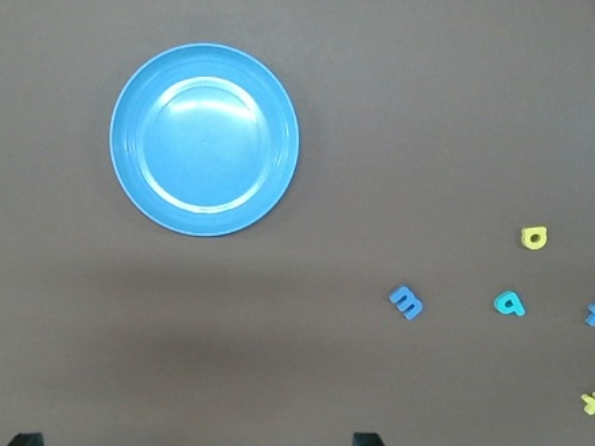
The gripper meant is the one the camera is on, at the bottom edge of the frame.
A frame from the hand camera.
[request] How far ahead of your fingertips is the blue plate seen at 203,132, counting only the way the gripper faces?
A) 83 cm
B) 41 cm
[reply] B) 41 cm
